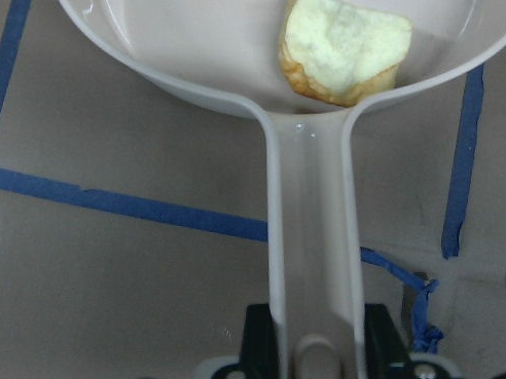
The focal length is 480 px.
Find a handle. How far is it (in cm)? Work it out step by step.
Position in the image: (315, 276)
Edges: (269, 264), (359, 259)
Size in pixels = sqrt((359 - 269)**2 + (264 - 259)**2) = 90 px
True size ~ 3.0 cm
Distance from the camera = focal length * true size / size in pixels = 480 * 3.0 / 90 = 16.0 cm
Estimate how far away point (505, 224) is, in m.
0.237
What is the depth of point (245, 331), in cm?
13.8
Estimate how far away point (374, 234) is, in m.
0.235
